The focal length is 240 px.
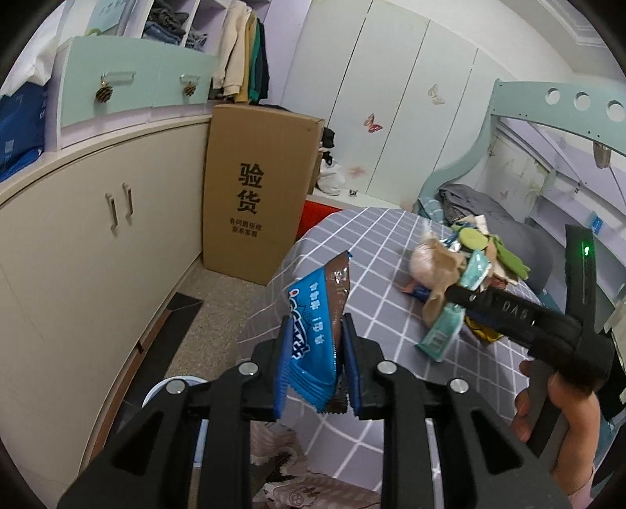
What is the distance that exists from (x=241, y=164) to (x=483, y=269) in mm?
905

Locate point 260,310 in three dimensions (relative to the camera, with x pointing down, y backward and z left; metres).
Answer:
(0.080, -0.384, 0.089)

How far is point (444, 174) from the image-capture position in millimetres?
1452

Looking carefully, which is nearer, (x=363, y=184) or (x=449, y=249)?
(x=449, y=249)

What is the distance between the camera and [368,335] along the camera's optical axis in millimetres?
206

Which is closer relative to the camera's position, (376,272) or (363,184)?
(376,272)

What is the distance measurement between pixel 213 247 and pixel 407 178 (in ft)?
4.352

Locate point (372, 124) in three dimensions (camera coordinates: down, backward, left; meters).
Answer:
(-0.891, -1.348, -0.371)

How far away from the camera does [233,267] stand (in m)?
1.175

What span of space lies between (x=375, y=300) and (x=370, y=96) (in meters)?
1.506

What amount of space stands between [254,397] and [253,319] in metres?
0.360

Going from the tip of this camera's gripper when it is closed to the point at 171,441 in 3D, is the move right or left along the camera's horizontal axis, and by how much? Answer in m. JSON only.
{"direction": "left", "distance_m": 0.038}

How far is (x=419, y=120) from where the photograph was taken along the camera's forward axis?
1.286 metres

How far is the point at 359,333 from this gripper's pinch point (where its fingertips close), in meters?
0.089

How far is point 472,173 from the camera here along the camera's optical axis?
4.662ft

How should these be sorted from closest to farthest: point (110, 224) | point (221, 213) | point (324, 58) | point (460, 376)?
point (460, 376)
point (110, 224)
point (221, 213)
point (324, 58)

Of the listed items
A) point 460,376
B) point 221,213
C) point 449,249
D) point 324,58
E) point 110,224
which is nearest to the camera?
point 460,376

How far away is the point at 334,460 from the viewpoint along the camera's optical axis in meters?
0.129

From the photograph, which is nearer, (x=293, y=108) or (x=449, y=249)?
(x=449, y=249)

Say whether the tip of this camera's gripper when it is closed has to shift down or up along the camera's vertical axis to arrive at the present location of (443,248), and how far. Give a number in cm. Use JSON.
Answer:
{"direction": "up", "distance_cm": 5.0}

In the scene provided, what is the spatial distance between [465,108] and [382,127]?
655 mm

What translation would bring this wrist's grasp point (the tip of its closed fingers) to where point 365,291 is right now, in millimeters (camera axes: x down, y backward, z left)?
(-3, -125, -55)

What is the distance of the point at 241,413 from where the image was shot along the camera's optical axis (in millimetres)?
60

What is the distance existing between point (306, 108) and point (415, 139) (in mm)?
749

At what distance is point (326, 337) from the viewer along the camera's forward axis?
0.368 ft

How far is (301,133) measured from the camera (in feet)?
2.629

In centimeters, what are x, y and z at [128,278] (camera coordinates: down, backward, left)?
(5.2, -59.1, 58.9)
